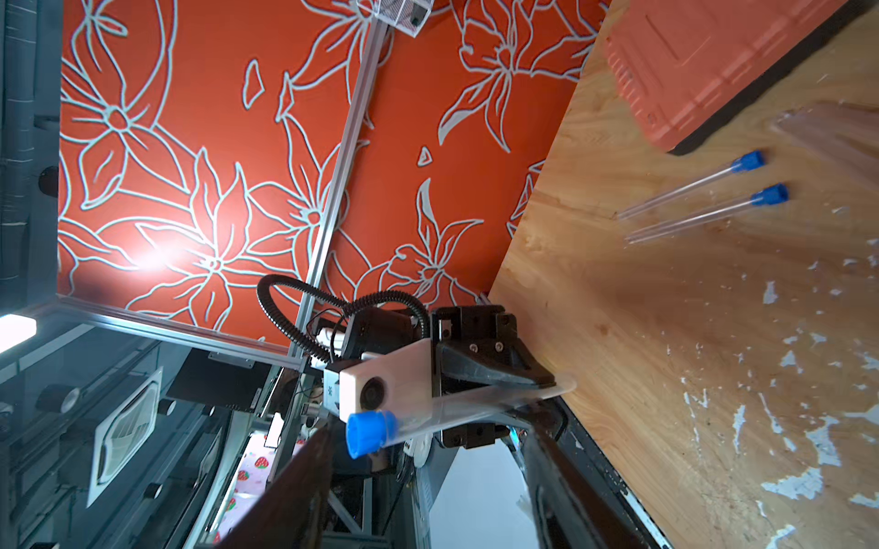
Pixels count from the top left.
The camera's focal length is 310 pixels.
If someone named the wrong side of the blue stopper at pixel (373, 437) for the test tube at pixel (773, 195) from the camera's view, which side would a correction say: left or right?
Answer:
right
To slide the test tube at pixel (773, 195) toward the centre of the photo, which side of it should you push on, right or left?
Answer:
right
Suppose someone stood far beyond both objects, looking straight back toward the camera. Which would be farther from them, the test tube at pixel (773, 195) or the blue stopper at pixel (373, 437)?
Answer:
the blue stopper
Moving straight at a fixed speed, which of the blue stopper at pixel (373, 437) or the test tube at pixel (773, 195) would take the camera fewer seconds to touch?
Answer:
the blue stopper
